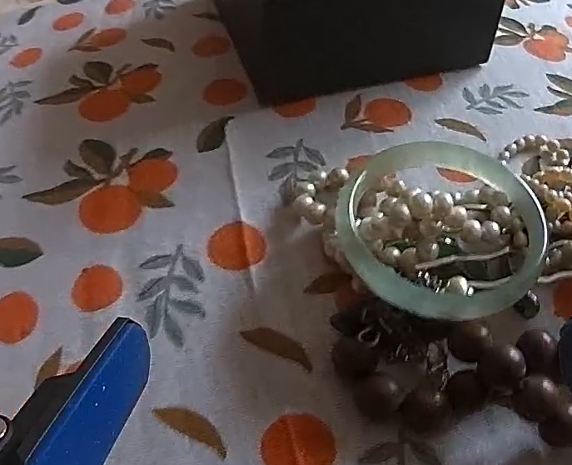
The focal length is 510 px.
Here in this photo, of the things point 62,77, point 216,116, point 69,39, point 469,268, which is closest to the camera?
point 469,268

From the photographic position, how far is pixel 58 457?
0.075 metres

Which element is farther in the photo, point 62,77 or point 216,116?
point 62,77

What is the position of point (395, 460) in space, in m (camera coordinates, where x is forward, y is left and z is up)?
(0.135, -0.029, -0.066)

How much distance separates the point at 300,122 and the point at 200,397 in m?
0.126

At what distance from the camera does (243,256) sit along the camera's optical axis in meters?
0.180

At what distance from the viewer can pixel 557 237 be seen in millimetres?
159

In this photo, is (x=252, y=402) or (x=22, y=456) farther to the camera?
(x=252, y=402)

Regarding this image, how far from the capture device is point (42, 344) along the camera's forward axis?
15.8 centimetres

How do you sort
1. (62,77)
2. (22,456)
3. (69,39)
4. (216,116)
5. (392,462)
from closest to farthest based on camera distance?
(22,456), (392,462), (216,116), (62,77), (69,39)

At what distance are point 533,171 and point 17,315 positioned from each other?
0.213m

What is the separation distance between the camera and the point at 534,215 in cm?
15.7

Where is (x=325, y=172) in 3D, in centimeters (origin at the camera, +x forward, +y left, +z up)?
(20.3, -1.6, 2.4)

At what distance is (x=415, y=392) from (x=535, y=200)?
77 mm

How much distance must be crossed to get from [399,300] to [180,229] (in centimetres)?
8.6

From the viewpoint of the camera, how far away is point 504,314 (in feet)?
0.528

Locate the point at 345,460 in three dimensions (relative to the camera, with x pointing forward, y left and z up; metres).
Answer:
(0.135, -0.015, -0.065)

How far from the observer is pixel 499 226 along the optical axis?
0.533 feet

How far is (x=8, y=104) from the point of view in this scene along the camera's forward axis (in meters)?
0.236

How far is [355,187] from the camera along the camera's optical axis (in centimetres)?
17.1

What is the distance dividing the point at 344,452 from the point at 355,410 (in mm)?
14

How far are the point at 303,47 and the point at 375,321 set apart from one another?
122 millimetres

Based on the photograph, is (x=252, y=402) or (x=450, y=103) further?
(x=450, y=103)
